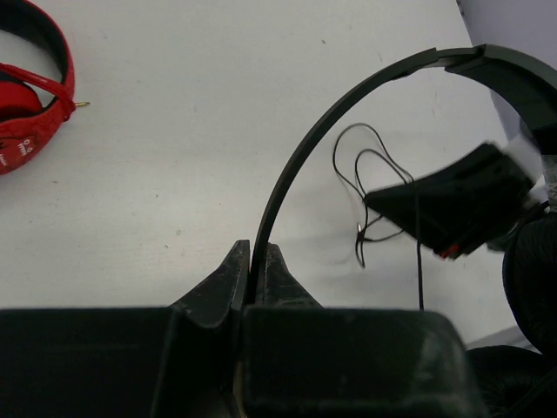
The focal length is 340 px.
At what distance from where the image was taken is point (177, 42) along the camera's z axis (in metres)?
0.426

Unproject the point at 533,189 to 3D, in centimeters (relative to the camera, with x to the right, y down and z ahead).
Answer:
(21.9, -1.9, 28.3)

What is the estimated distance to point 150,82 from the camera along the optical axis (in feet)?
1.301

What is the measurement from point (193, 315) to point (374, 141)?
1.618ft

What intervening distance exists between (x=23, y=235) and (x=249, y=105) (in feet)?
0.941

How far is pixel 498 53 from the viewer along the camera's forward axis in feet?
0.358

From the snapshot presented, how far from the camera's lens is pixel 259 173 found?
0.423m

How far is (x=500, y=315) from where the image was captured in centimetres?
52.2

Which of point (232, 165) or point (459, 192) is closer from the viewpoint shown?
point (459, 192)

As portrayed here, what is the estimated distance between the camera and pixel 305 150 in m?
0.119

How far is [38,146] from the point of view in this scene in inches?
11.80

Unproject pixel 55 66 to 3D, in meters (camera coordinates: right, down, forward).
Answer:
(-0.227, -0.152, 0.353)

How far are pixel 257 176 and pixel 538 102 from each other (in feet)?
1.050

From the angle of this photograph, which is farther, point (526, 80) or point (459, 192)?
point (459, 192)

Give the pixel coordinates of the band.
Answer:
(296,166)

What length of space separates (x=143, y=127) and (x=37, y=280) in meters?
0.186

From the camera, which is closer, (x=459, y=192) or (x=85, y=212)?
(x=459, y=192)

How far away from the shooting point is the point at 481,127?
638mm
